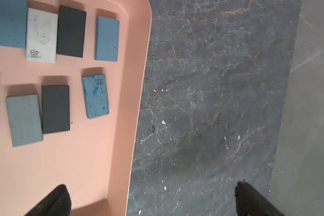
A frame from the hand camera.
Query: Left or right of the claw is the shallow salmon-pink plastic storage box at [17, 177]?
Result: I'd say left.
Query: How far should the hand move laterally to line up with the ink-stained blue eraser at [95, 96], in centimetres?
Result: Maybe 6.3 cm left.
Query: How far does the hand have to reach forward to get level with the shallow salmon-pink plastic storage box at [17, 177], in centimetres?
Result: About 6.7 cm, forward only.
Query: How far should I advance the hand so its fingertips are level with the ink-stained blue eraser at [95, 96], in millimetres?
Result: The ink-stained blue eraser at [95, 96] is 117 mm ahead.
